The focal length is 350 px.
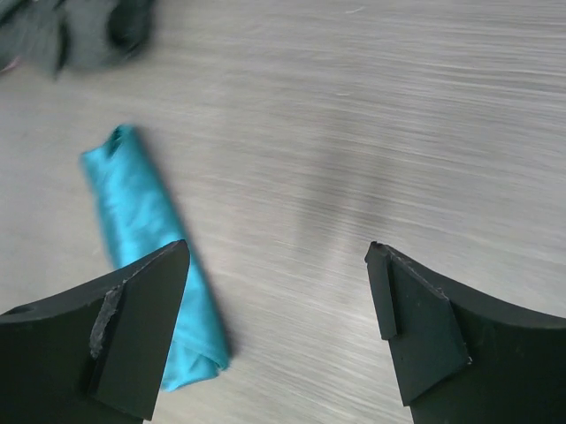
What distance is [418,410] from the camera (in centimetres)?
10.0

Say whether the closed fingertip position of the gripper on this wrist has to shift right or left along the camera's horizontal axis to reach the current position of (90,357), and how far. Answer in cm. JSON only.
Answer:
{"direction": "left", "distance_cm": 4.1}

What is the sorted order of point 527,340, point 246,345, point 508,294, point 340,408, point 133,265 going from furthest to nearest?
1. point 246,345
2. point 340,408
3. point 508,294
4. point 133,265
5. point 527,340

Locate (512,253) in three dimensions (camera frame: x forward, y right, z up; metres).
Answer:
(0.243, 0.162, -0.030)

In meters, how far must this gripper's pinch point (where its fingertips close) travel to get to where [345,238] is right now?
0.139

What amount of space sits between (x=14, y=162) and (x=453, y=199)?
45.1 centimetres

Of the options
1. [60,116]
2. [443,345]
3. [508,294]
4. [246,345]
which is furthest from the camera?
[60,116]

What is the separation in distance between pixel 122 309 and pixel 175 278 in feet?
0.142

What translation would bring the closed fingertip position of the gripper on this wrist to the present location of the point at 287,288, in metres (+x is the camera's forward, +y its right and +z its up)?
(0.147, 0.006, -0.048)

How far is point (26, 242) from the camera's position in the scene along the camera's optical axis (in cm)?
38.8

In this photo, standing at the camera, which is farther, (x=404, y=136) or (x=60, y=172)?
(x=60, y=172)

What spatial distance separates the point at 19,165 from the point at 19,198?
3.7cm

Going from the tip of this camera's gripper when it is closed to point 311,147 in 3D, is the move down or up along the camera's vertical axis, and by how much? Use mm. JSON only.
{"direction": "up", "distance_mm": 71}

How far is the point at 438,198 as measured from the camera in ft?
0.840

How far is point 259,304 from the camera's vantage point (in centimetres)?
30.5

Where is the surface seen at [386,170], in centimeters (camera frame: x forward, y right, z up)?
(26.6, 7.9, 3.2)

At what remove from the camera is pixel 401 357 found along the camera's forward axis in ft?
0.374

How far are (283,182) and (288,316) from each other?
11.5 cm

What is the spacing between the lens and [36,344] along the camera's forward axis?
2.39 inches

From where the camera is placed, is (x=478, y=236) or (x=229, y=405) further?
(x=229, y=405)

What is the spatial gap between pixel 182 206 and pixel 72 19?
178 mm

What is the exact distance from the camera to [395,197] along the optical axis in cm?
26.5

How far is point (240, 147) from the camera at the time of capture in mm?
301

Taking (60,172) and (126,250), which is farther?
(60,172)

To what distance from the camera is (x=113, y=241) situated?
33.2cm

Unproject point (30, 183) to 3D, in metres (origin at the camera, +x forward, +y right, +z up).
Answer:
(0.381, -0.282, 0.032)

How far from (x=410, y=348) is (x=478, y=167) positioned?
0.617 feet
